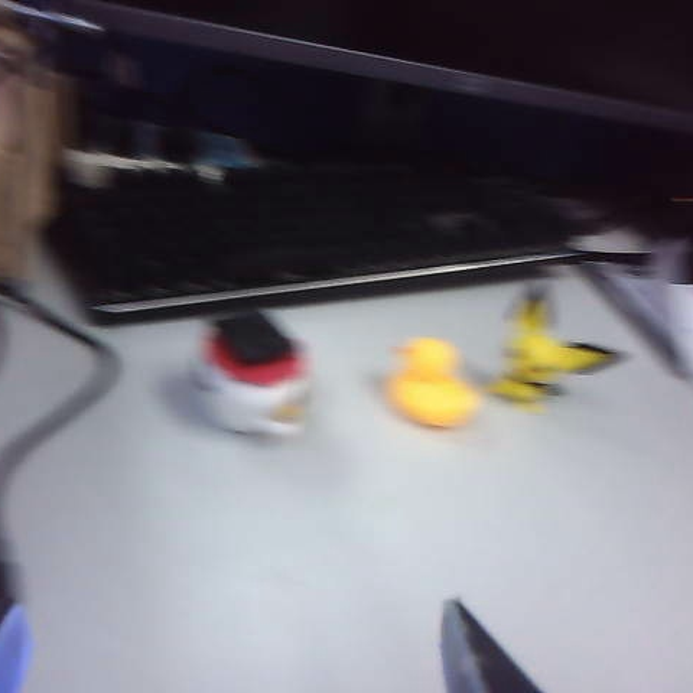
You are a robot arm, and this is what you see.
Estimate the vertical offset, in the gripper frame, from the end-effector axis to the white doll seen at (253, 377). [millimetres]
down by 85
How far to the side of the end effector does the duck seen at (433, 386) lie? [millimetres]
right by 88
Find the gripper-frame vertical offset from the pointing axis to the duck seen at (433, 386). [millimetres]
down by 123
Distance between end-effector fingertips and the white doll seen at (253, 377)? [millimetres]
221
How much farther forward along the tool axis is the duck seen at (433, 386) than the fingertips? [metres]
0.257
